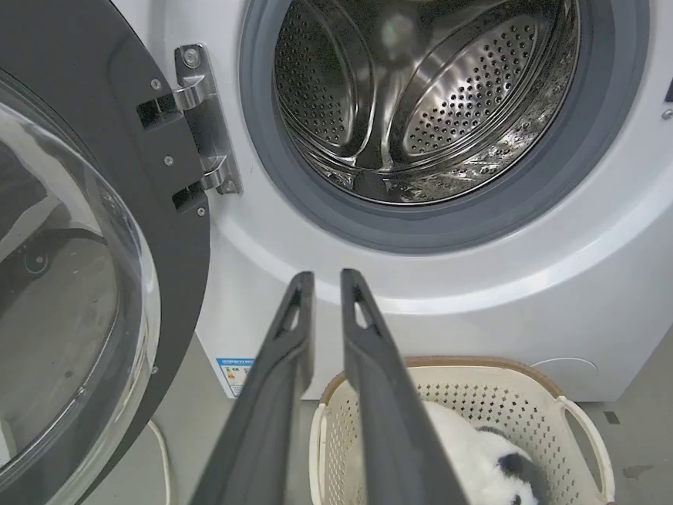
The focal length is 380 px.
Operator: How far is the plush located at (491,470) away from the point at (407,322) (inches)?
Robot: approx. 7.7 in
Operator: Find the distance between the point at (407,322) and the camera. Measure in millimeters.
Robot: approx. 478 mm
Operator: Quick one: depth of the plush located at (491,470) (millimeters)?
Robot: approx. 441 mm
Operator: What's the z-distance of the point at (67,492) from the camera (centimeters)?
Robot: approx. 22.6 cm
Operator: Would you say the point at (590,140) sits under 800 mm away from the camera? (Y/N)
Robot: Y
